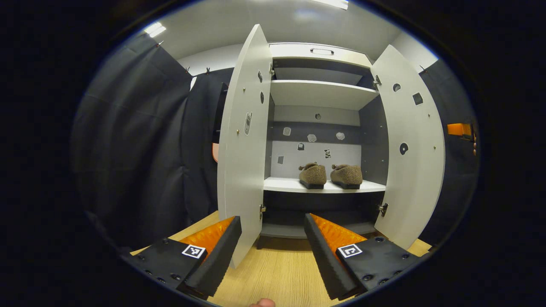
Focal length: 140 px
Estimate the depth separation of point (335,209) relative to the white shoe cabinet at (320,91). Give it in mm. Leave out the unit. Not visible? Then just say absent. -> 104
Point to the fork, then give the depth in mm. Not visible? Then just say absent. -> absent
How far is point (367,217) from where the picture was taken, in mm? Leave out the unit. -> 460
